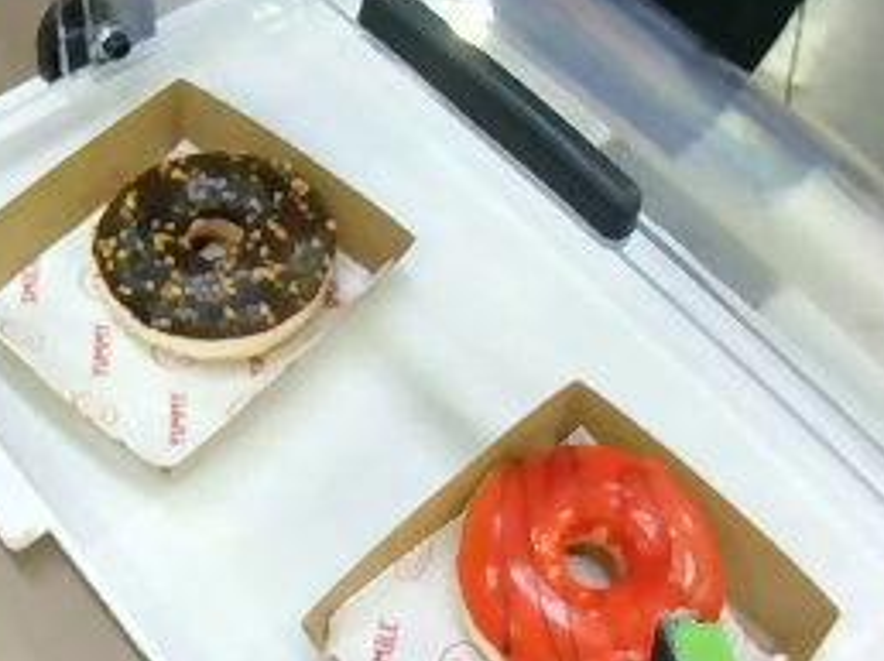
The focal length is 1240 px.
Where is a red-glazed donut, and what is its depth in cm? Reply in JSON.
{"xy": [573, 638], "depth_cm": 38.6}
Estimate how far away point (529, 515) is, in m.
0.406
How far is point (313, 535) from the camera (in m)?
0.440
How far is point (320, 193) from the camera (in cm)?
49.5
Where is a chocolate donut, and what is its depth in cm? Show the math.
Location: (217, 244)
Edges: (94, 255), (334, 255)
Span in the image = 334 - 94 = 240 px
True span ~ 9.3 cm
Distance from the camera = focal length * true span / span in the image = 1240 * 9.3 / 240 = 48.0 cm
